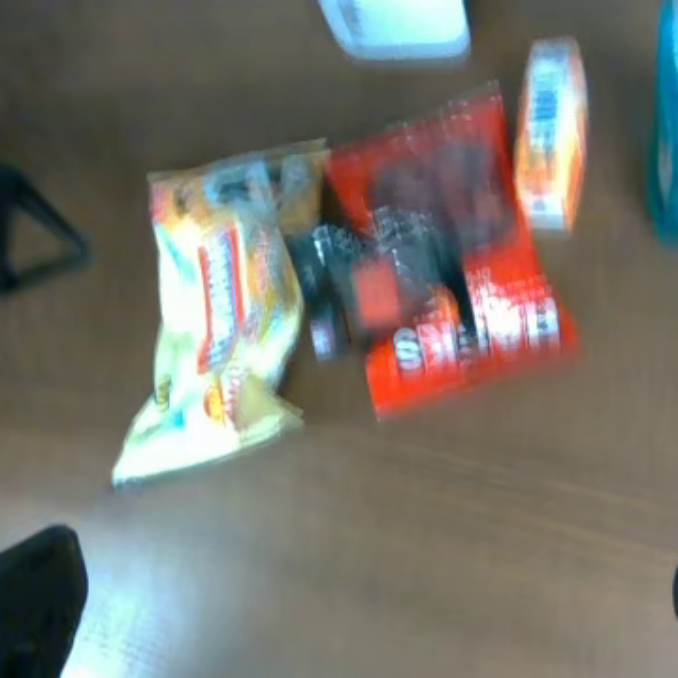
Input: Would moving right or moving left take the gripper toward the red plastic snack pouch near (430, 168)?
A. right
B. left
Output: A
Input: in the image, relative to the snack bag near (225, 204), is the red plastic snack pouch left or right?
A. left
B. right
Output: B
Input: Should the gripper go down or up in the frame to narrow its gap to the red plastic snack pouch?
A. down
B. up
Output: B
